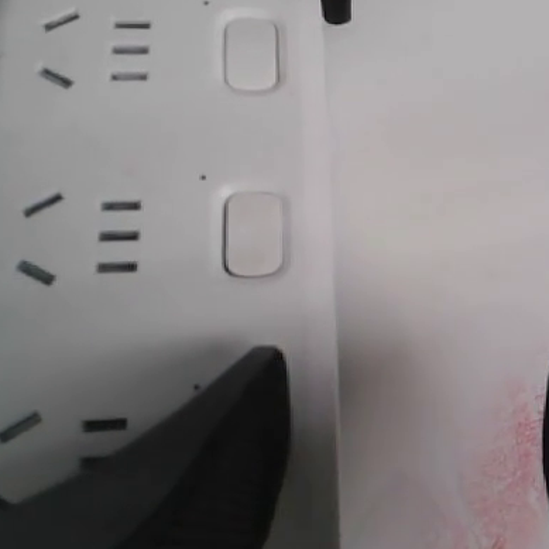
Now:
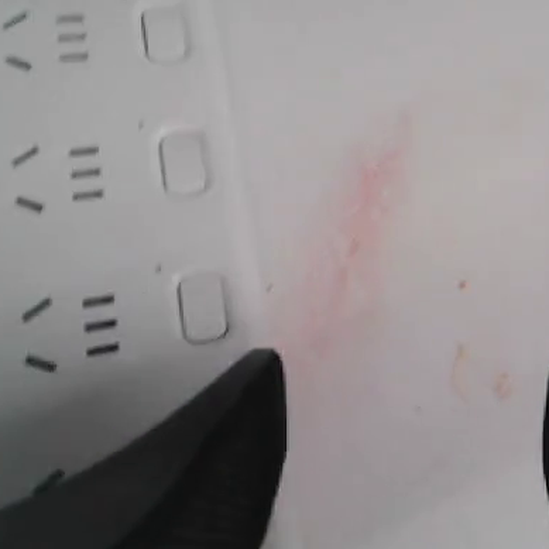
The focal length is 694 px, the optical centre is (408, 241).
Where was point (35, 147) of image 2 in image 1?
[38, 409]
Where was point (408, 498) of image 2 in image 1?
out of view
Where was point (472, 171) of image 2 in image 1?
out of view
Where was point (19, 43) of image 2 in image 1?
[43, 231]
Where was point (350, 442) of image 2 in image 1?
out of view
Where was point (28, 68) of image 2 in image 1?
[50, 274]
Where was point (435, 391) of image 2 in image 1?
out of view
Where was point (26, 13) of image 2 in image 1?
[61, 183]
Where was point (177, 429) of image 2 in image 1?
on the gripper
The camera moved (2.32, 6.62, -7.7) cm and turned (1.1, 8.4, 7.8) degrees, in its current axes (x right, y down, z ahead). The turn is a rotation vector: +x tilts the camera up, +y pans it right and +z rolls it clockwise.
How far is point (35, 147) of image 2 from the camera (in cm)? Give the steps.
Match in image 1: (38, 409)
Lens distortion: small
With the camera's turn undone = (38, 409) rotated by (-1.1, -8.4, -7.8) degrees = (-76, 501)
Shift in y = 501 − 147 = 354 px
Pixels from centre = 501 − 241 = 260 px
Depth = (focal length × move down − pixels from centre × move ahead) ÷ shift = (694 × 6.62 − 260 × (-7.7)) ÷ 354 = (4594.28 − (-2002)) ÷ 354 = 6596.28 ÷ 354 = 18.6 cm
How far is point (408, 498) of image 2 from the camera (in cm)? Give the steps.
Match in image 1: out of view, so can't triangulate
Depth by eye ≈ 20.9 cm
